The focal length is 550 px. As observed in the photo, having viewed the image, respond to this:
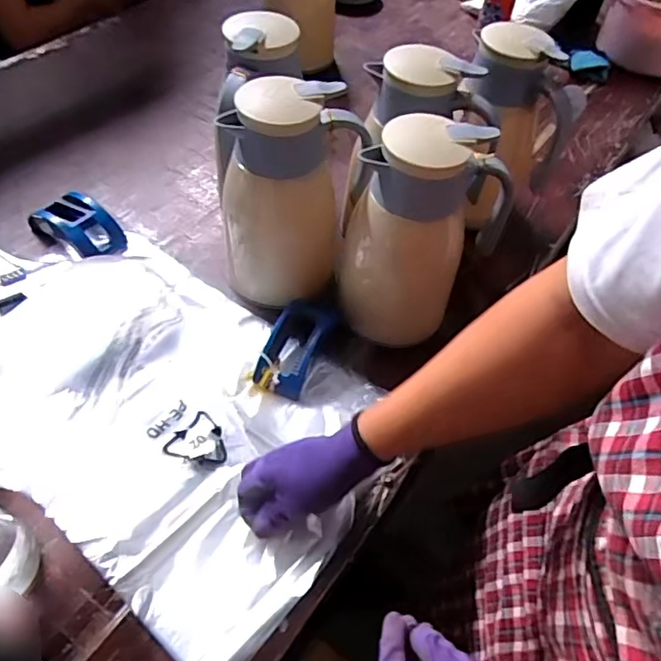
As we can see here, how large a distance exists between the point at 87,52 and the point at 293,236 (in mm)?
761

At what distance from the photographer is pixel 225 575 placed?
0.507m

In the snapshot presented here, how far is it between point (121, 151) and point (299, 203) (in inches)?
18.58

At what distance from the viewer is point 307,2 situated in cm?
102.6

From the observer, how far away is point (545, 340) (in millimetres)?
373

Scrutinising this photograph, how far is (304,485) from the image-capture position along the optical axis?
47.1 centimetres

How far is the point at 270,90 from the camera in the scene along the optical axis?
56.7 centimetres

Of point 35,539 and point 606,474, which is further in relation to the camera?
point 35,539

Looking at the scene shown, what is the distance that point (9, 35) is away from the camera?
5.281ft

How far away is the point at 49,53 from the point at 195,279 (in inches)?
29.31

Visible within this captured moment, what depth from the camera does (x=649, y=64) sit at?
1111mm

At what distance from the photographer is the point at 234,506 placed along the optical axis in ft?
1.801

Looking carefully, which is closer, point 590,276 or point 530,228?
point 590,276

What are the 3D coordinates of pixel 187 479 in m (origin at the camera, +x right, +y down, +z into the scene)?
(-0.145, 0.151, 0.562)

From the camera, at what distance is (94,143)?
3.100ft

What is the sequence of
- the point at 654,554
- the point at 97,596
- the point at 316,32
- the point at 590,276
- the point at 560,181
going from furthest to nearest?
the point at 316,32 > the point at 560,181 > the point at 97,596 > the point at 590,276 > the point at 654,554

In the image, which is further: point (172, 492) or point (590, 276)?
point (172, 492)

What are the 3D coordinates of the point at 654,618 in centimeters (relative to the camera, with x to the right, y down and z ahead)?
(16.5, 14.6, 28.1)

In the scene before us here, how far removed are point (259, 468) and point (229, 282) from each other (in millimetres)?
316

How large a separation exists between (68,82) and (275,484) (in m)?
0.945

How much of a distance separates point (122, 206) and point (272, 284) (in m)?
0.294

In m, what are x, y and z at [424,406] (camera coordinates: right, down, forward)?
(0.071, 0.058, 0.420)

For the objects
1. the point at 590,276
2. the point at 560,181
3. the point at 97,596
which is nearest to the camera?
the point at 590,276
